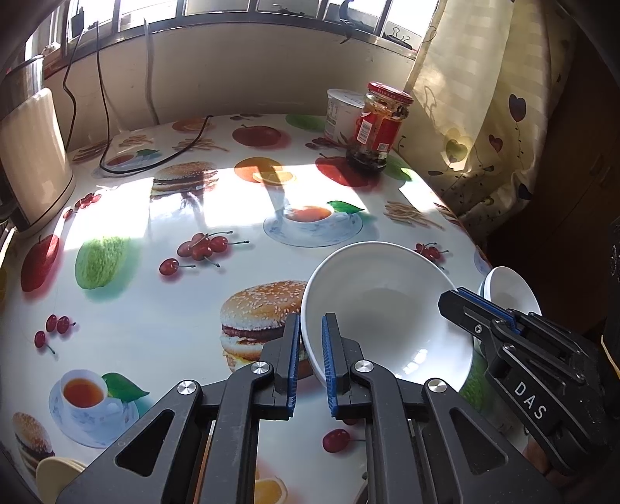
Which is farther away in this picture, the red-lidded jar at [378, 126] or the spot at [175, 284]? The red-lidded jar at [378, 126]
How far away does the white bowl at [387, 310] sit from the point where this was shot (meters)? 0.158 m
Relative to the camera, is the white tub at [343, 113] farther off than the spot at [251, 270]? Yes
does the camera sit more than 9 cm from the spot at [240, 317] Yes
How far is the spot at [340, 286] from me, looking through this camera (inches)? 5.8 in
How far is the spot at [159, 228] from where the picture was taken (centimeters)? 20.6 cm
